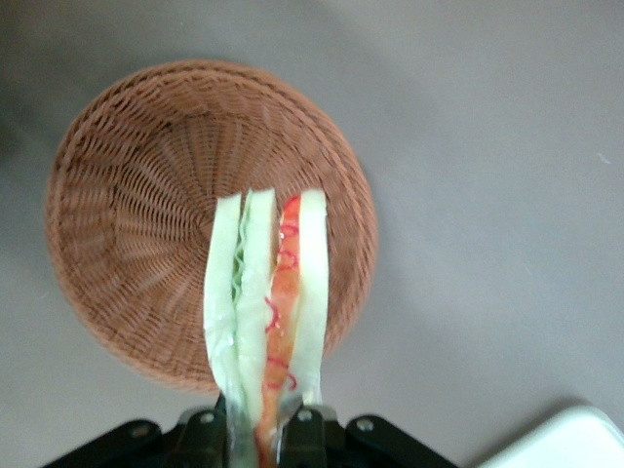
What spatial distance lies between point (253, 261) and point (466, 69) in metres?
0.29

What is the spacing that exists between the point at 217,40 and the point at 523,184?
308mm

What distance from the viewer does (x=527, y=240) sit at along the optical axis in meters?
0.36

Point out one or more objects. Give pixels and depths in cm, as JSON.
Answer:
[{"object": "tray", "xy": [575, 438], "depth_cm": 39.4}]

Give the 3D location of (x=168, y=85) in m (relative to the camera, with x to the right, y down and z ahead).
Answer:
(-0.119, -0.125, 0.307)

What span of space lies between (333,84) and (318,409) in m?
0.29

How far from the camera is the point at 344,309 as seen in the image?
0.33 metres

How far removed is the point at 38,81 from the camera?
0.36 m

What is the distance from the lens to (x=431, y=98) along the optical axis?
33.7cm

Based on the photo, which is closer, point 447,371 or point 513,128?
point 513,128

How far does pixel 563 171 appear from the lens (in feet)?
1.12

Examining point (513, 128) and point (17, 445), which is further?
point (17, 445)

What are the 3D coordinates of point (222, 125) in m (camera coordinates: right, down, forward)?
(-0.083, -0.103, 0.342)

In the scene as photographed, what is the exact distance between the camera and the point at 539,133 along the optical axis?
337mm

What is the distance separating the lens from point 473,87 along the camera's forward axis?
0.33 metres

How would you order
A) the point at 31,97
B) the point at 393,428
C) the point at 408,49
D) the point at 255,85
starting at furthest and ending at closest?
1. the point at 31,97
2. the point at 408,49
3. the point at 255,85
4. the point at 393,428

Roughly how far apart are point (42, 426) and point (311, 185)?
429mm

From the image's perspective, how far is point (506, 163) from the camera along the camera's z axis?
34.5cm
